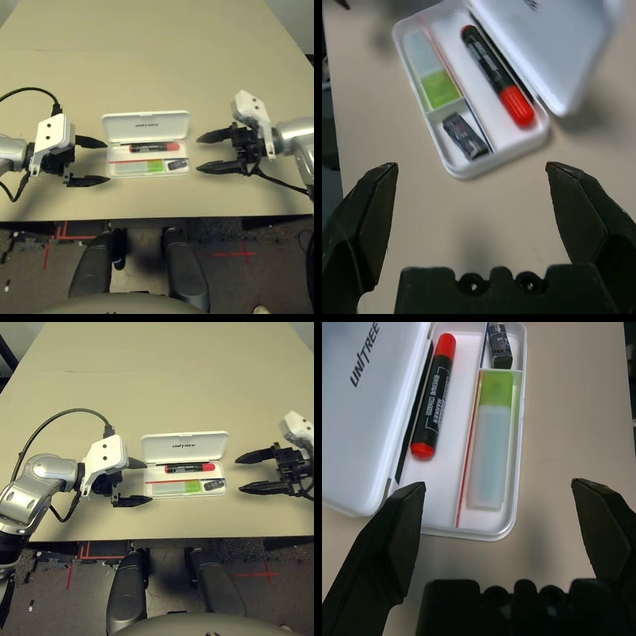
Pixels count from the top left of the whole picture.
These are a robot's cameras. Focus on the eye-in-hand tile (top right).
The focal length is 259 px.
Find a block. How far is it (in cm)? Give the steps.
Position in the image: (466, 136)
Edge pixels: (456, 144), (473, 131)
Size in the image = √((473 - 456)² + (144 - 131)²) = 21 px
True size ≈ 1.7 cm
Distance = focal length · true size / size in the image = 259 · 1.7 / 21 = 21.0 cm
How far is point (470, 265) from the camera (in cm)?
16.6
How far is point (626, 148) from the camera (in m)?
0.18
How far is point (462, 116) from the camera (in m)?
0.22
